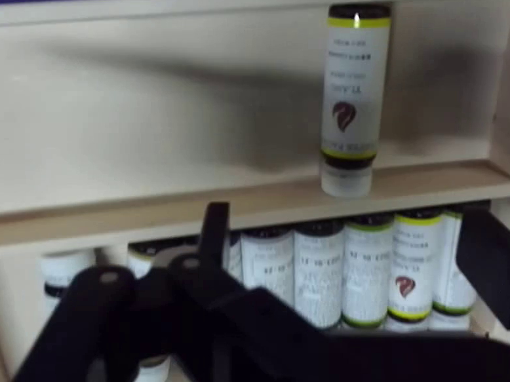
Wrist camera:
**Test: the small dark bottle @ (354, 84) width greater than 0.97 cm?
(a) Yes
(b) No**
(a)

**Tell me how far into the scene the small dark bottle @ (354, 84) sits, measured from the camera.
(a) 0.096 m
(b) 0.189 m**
(b)

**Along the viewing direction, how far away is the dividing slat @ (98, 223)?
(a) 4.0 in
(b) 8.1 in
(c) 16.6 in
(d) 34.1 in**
(b)

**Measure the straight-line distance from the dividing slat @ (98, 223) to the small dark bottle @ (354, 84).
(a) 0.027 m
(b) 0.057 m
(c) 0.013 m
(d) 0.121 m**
(d)

